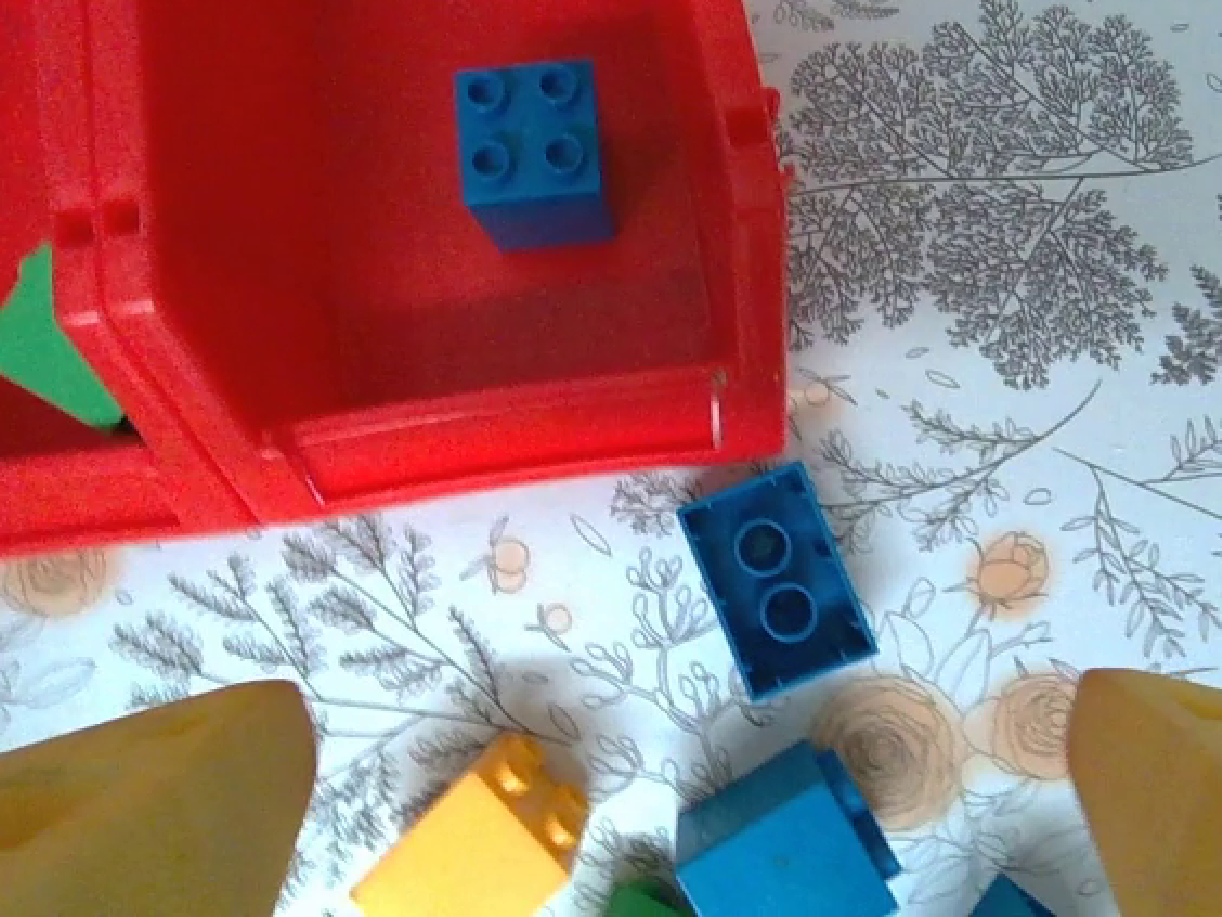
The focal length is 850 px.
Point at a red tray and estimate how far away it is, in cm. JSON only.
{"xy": [317, 343], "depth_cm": 20.9}
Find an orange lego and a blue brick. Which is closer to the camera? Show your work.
Orange lego: at (490, 853), depth ≈ 18.2 cm
Blue brick: at (759, 538), depth ≈ 20.3 cm
Depths: 18.2 < 20.3
Closer to the camera: orange lego
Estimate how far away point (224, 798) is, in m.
0.077
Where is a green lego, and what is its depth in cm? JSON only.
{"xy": [29, 352], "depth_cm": 19.3}
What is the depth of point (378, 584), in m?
0.220
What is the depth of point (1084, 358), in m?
0.222
